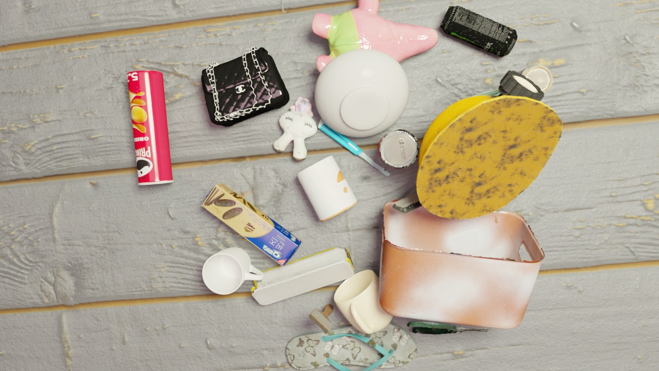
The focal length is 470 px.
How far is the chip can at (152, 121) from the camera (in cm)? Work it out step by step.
Edge pixels: (144, 70), (155, 184)
Physical span across the view ~ 22.9 cm
Span in the image = sqrt((155 - 144)**2 + (184 - 70)**2) = 115 px
Distance = focal length * physical span / span in the image = 470 * 22.9 / 115 = 93.6 cm
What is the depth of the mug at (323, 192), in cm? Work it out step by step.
Edge pixels: (314, 163), (340, 213)
Physical span across the view ~ 11.0 cm
Span in the image = sqrt((340 - 314)**2 + (213 - 163)**2) = 56 px
Distance = focal length * physical span / span in the image = 470 * 11.0 / 56 = 92.3 cm
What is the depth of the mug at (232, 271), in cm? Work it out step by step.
Edge pixels: (203, 281), (250, 259)
Physical span across the view ~ 10.4 cm
Span in the image = sqrt((250 - 203)**2 + (281 - 259)**2) = 52 px
Distance = focal length * physical span / span in the image = 470 * 10.4 / 52 = 94.0 cm
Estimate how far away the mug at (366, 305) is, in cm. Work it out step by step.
Edge pixels: (353, 275), (374, 333)
Physical span across the view ~ 11.9 cm
Span in the image = sqrt((374 - 353)**2 + (333 - 275)**2) = 62 px
Distance = focal length * physical span / span in the image = 470 * 11.9 / 62 = 90.2 cm
